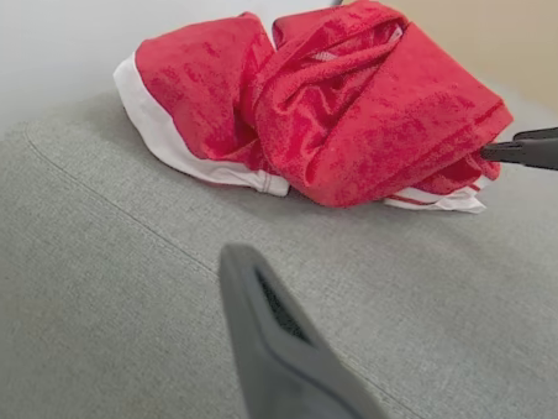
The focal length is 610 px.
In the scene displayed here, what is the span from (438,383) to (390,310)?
0.160ft

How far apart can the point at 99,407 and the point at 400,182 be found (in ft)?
0.840

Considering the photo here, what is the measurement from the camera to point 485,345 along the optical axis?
0.411 metres

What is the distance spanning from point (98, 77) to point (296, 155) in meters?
0.587

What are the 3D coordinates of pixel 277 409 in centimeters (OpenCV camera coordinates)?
(0.0, 2.8, 8.7)

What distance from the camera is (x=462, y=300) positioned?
1.420 ft

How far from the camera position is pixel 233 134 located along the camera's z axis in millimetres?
419

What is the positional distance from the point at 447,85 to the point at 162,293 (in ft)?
0.764

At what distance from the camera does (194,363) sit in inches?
14.75

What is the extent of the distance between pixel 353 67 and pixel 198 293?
0.192 metres

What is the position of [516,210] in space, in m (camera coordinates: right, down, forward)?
(0.189, 0.001, 0.579)

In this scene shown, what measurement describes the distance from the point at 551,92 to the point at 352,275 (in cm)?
121.8

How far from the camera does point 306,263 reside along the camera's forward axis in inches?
16.09

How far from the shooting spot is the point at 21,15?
669 mm

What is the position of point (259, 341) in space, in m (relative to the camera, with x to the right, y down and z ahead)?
(-0.003, 0.019, 0.091)

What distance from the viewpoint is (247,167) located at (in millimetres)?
424

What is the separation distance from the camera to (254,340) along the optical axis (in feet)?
0.299

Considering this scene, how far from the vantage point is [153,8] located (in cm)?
93.6
